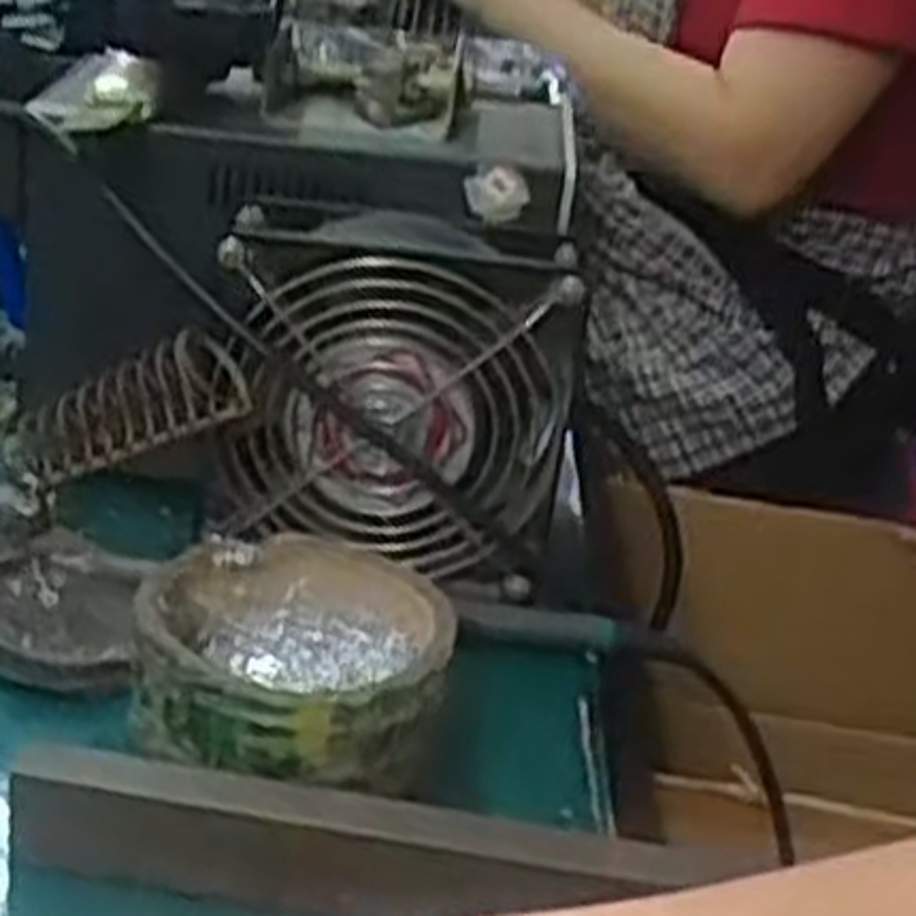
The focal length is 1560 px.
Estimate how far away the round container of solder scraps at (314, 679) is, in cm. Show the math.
Endpoints: (133, 637), (457, 637)
Real size ≈ 9.3 cm
Size in pixels = 457 − 133 = 324 px
Distance from the camera = focal length × real size ÷ size in pixels = 1560 × 9.3 ÷ 324 = 44.8 cm
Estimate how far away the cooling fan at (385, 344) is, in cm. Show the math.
Endpoints: (417, 214), (417, 570)
Real size ≈ 12.0 cm
Size in pixels = 570 − 214 = 356 px
Distance from the camera = focal length × real size ÷ size in pixels = 1560 × 12.0 ÷ 356 = 52.6 cm
